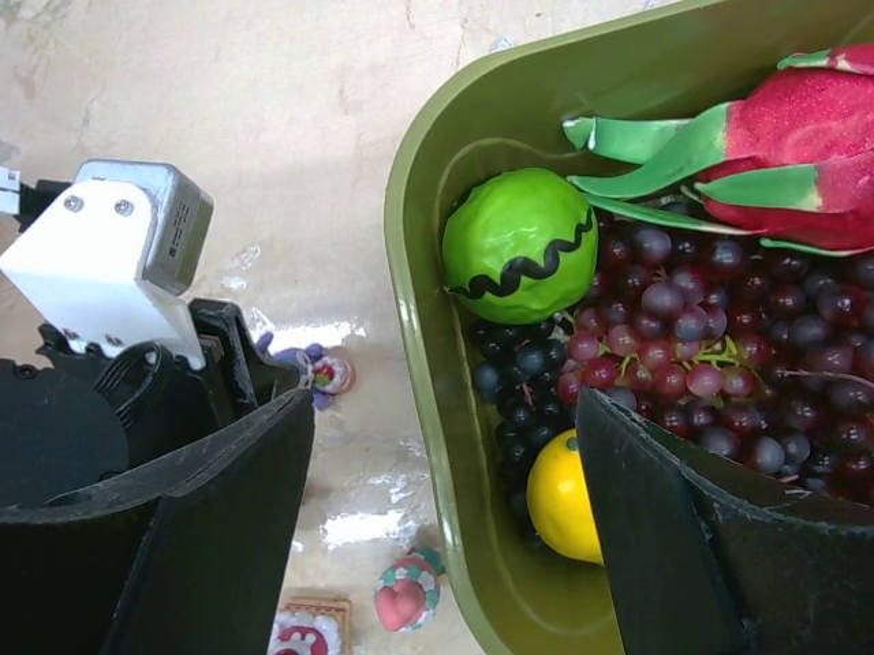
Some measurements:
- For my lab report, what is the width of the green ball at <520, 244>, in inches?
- 3.0in
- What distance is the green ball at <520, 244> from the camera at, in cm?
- 24.9cm
